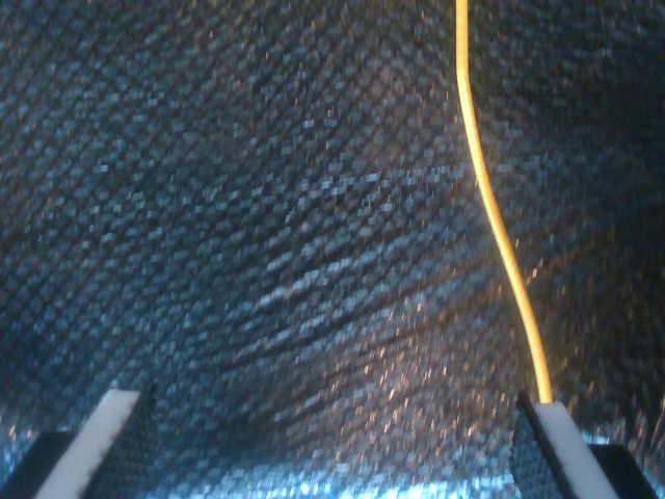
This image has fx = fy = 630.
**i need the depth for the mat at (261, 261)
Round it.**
Its depth is about 35cm.

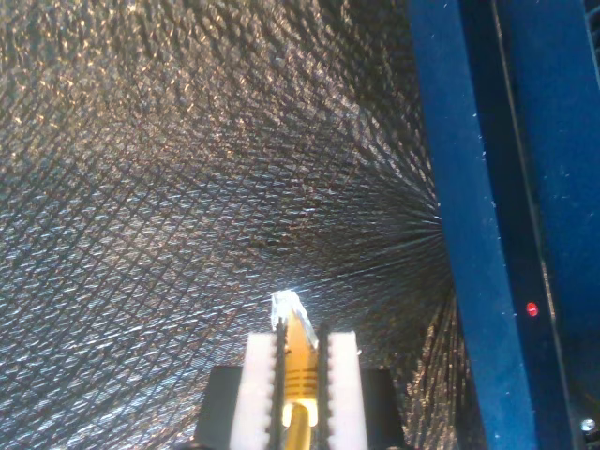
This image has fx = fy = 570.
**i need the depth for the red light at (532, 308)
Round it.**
Its depth is about 46cm.

